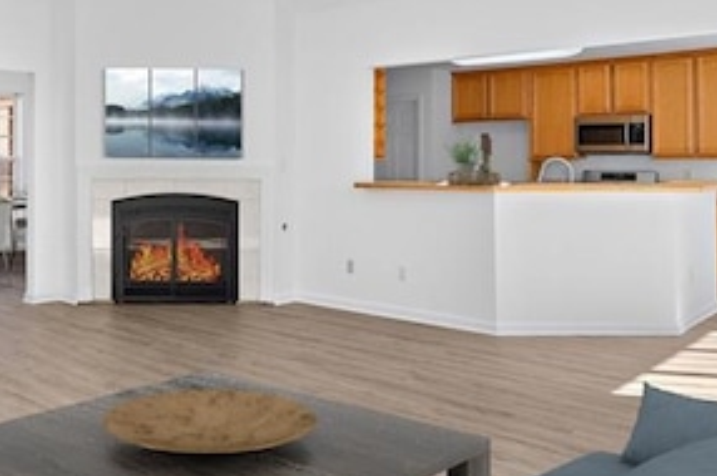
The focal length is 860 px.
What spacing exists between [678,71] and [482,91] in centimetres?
197

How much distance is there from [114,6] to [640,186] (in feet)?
14.8

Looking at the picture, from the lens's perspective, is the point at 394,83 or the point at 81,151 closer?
the point at 81,151

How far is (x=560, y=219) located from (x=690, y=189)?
1.00 m

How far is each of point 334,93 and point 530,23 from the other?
1.84 m

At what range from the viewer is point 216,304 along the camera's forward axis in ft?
24.4

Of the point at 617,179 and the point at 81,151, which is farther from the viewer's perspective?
the point at 617,179

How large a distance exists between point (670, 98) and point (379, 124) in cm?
308

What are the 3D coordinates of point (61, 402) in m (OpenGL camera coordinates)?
(-1.55, -0.86, -4.39)

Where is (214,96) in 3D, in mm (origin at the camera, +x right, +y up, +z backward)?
(-1281, 1256, -7430)

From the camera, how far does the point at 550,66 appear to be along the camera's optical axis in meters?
9.15

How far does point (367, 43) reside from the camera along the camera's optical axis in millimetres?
7104

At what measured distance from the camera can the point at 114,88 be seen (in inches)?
287

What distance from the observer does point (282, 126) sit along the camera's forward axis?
7.54 metres

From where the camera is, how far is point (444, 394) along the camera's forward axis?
478 cm

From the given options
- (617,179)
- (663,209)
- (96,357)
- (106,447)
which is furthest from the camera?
(617,179)

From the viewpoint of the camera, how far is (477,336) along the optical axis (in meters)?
6.34

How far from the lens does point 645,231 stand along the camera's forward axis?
6.40 meters

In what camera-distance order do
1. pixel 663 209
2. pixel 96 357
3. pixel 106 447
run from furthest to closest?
pixel 663 209
pixel 96 357
pixel 106 447

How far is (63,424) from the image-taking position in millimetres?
2866

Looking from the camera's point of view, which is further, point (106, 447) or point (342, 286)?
point (342, 286)

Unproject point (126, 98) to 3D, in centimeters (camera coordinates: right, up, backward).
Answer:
(-205, 123, -732)

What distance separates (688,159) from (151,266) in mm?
5350
